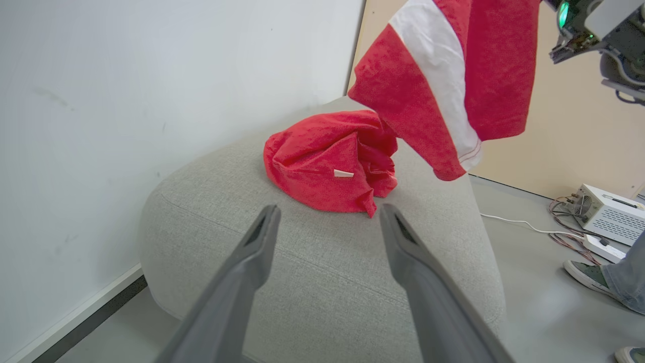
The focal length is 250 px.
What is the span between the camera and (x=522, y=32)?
18.7cm

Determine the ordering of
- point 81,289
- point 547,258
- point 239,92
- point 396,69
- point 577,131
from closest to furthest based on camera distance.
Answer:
point 396,69, point 81,289, point 239,92, point 547,258, point 577,131

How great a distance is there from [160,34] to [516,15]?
1.689 ft

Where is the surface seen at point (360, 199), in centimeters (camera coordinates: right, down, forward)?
(5.3, 1.0, 34.1)

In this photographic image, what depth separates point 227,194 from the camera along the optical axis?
1.166ft

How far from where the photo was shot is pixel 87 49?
0.327m

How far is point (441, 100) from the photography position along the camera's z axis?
0.221 m

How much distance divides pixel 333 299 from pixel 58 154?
17.19 inches

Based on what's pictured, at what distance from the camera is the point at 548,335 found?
662 mm

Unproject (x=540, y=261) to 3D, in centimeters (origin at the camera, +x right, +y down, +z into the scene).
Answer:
(86.5, 27.8, 93.4)

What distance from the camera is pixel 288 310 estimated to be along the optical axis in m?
0.303

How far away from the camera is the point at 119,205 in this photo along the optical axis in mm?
450

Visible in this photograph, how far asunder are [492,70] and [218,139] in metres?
0.611

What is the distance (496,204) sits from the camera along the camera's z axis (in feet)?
4.223

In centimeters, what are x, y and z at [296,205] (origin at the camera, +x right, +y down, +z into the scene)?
(-3.6, 1.9, 35.0)

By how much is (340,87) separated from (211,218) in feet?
4.165

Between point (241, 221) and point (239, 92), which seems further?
point (239, 92)

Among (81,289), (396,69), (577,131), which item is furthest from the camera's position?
(577,131)

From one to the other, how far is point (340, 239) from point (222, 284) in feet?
0.838

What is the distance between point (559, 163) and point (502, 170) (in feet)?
0.925

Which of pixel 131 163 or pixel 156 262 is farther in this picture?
pixel 131 163

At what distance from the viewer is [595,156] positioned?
4.088 ft

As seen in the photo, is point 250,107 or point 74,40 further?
point 250,107
